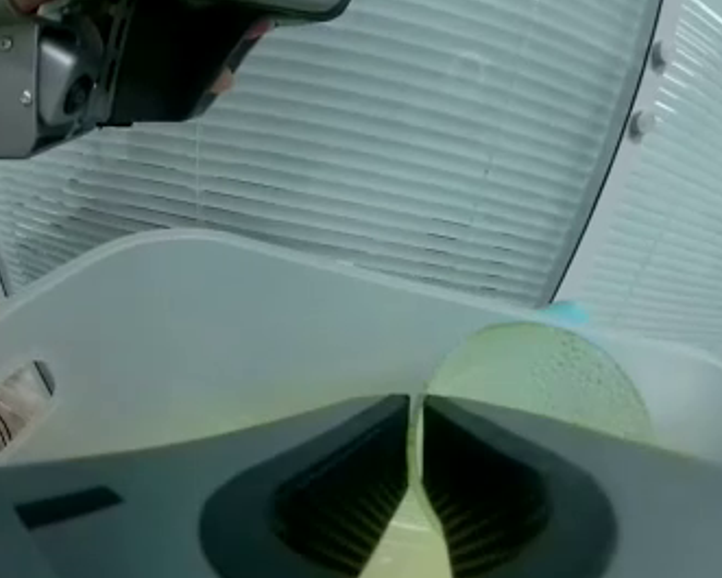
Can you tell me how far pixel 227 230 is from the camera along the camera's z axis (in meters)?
0.452

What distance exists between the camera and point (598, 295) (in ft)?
1.440

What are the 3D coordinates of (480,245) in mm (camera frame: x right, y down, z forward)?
(166, -58, 433)

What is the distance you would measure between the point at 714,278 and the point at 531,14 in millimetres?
578

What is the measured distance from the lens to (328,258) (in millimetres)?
463

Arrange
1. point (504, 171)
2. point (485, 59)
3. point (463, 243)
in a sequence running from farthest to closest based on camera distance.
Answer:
point (463, 243) → point (504, 171) → point (485, 59)

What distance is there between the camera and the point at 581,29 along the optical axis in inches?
10.07

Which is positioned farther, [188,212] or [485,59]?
[188,212]

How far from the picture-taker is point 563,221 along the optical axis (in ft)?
1.306

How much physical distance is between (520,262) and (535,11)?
0.334 meters

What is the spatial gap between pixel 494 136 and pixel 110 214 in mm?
569

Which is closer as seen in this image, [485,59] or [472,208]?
[485,59]

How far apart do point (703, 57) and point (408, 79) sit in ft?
1.340

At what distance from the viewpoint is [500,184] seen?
380 millimetres

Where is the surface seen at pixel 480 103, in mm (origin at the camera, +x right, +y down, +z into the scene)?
(136, -215, 326)

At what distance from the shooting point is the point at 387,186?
398 millimetres

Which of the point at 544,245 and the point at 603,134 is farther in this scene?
the point at 544,245

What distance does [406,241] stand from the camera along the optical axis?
440 mm

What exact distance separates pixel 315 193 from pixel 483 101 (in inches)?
9.34

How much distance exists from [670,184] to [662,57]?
18.8 centimetres

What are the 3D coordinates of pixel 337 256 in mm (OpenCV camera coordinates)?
(-34, -45, 461)

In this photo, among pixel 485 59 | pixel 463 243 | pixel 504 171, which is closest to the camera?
pixel 485 59

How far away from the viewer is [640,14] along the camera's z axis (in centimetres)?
22.5
